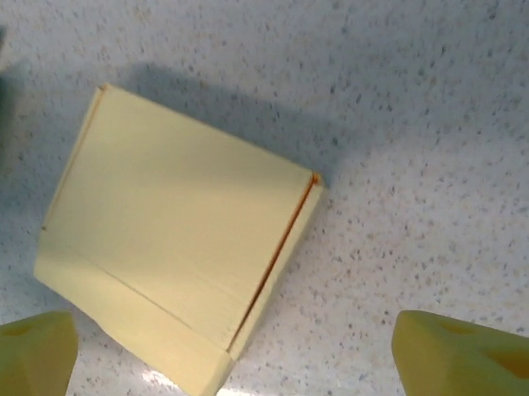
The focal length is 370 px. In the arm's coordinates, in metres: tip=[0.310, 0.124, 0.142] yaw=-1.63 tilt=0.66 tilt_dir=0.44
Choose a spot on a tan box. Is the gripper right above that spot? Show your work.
Tan box: at (175, 223)
Going straight down, the gripper lands at: (312, 273)
Error right in the image: about -0.067 m
Error up in the image: about 0.029 m
Image right, in the arm's axes = (cos(yaw), sin(yaw)) = (cos(-1.63), sin(-1.63)) = (-0.059, -0.998)
Image up, in the arm's axes = (-sin(yaw), cos(yaw)) = (0.998, -0.059)
Move = error right * image right + error up * image up = -0.067 * (-0.059, -0.998) + 0.029 * (0.998, -0.059) = (0.033, 0.065) m
Goal = tip + move = (0.310, 0.124) + (0.033, 0.065) = (0.343, 0.189) m
Distance to move = sqrt(0.033^2 + 0.065^2) = 0.073 m
Lined up (within 0.02 m)? 0.073 >= 0.02, so no
